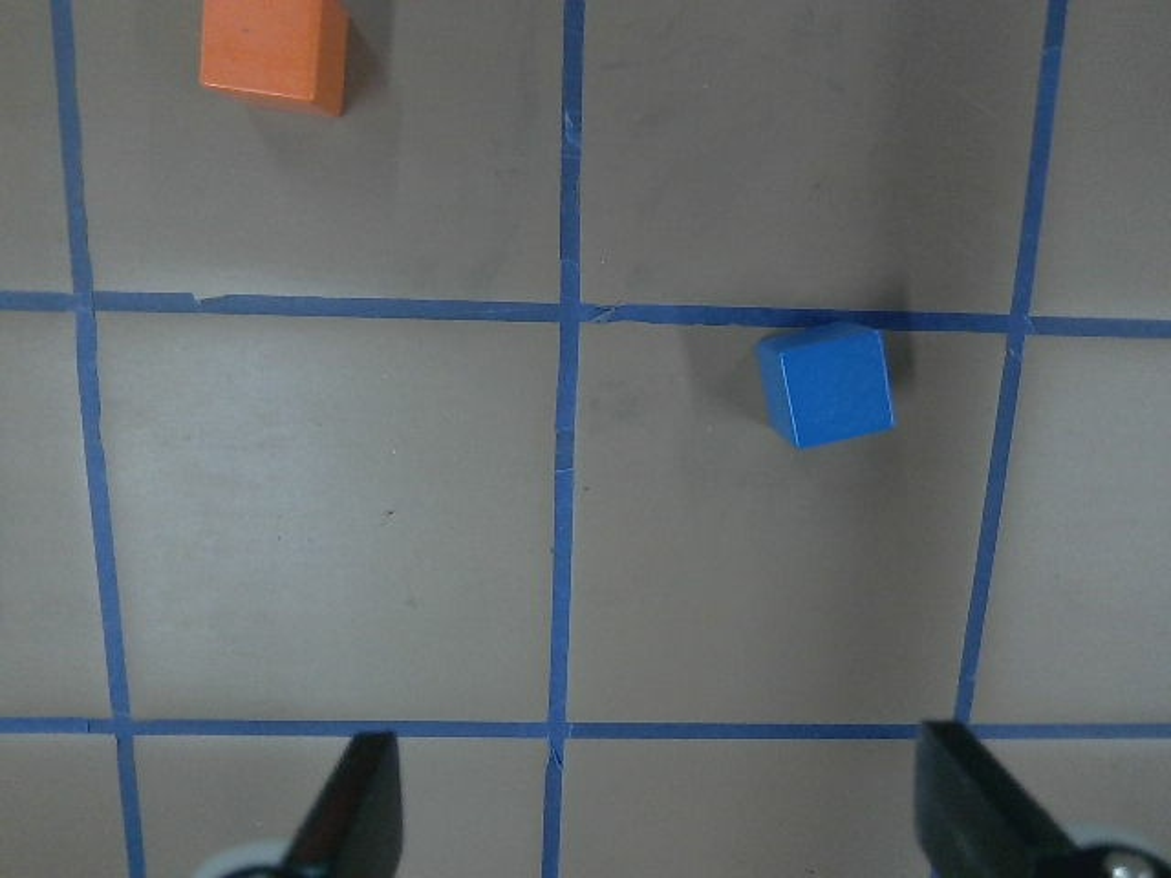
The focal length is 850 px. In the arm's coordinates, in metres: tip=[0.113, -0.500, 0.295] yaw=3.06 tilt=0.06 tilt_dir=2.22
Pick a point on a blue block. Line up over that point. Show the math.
Blue block: pixel (827, 385)
Where the gripper would land: (591, 462)
Offset right in the picture ≈ 0.110 m
Offset up in the picture ≈ 0.043 m
Picture right, in the arm's axes = (cos(yaw), sin(yaw)) = (cos(3.06), sin(3.06)) = (-0.997, 0.082)
Picture up, in the arm's axes = (-sin(yaw), cos(yaw)) = (-0.082, -0.997)
Move = offset right · picture right + offset up · picture up = 0.110 · (-0.997, 0.082) + 0.043 · (-0.082, -0.997) = (-0.113, -0.034) m
New position = tip + move = (0.113, -0.500) + (-0.113, -0.034) = (0.000, -0.534) m
Length of the move = √((-0.113)² + (-0.034)²) = 0.118 m
Lined up before the move (within 0.02 m)? 0.118 ≥ 0.02, so no
